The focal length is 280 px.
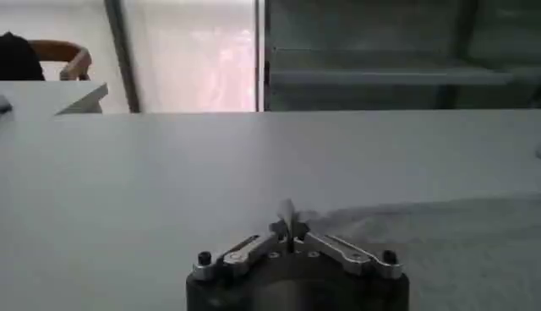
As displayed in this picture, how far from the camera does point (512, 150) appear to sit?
354mm

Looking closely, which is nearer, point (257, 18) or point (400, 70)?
point (400, 70)

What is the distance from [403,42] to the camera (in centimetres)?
129.8

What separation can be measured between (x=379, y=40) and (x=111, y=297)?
141.1 cm

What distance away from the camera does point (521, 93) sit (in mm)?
1011

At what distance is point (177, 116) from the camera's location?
43.3 cm

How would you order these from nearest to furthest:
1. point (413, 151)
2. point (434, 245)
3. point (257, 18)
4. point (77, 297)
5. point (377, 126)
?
point (77, 297) < point (434, 245) < point (413, 151) < point (377, 126) < point (257, 18)

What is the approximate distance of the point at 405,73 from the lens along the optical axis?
989 mm

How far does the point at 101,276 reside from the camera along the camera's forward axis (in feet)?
0.61

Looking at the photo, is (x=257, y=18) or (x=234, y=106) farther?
(x=234, y=106)

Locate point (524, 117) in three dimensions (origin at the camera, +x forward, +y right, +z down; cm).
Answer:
(45.7, 41.8, -6.8)

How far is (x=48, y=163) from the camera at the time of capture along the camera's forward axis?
307mm

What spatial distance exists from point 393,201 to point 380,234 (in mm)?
50

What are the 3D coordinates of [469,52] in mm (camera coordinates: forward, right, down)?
(1226, 879, -471)

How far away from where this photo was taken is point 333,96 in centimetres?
135.6

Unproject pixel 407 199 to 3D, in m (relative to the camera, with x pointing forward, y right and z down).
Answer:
(0.264, 0.130, 0.038)

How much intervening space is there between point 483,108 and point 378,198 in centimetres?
122.7

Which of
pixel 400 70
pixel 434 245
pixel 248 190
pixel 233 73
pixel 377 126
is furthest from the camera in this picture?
pixel 233 73

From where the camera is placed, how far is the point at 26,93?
51.5 centimetres

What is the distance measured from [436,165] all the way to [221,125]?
282 mm

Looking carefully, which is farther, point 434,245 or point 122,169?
point 122,169

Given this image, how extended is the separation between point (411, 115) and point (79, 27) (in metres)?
1.63

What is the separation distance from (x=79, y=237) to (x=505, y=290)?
0.30 metres
